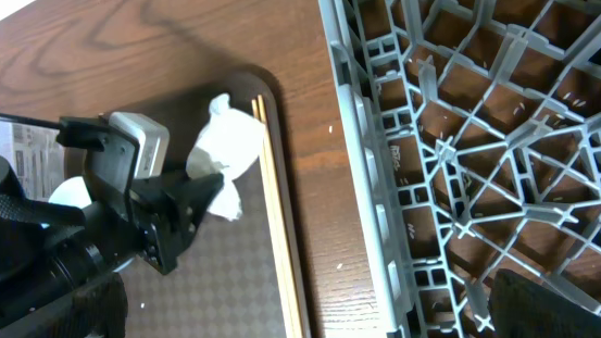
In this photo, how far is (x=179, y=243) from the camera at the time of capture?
30.9 cm

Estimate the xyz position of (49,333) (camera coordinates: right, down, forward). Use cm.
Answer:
(-4.5, 2.9, 6.3)

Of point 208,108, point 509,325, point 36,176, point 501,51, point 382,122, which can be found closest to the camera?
point 509,325

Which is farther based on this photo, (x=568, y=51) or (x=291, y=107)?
(x=291, y=107)

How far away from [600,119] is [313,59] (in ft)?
0.79

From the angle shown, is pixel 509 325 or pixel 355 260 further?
pixel 355 260

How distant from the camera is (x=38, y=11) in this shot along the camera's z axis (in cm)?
52.0

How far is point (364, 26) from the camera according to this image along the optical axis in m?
0.33

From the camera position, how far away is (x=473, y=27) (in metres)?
0.28

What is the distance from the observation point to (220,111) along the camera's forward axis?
1.218 ft

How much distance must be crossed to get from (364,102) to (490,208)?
0.13 metres

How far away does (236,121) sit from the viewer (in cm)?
36.3

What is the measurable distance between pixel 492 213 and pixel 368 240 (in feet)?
0.40

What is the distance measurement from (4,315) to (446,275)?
30.5 centimetres

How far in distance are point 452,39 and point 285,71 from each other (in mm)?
160

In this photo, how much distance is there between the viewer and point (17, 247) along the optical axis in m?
0.22

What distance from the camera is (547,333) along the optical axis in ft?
0.22

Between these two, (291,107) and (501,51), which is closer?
(501,51)

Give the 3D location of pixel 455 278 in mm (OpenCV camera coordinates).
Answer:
(123, 87, 273)

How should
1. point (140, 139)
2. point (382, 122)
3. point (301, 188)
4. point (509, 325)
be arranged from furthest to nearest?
point (301, 188), point (382, 122), point (140, 139), point (509, 325)

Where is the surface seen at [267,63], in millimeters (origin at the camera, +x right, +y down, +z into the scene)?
(-34, -110, 371)

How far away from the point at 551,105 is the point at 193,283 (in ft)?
1.20

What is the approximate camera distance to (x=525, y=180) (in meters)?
0.26
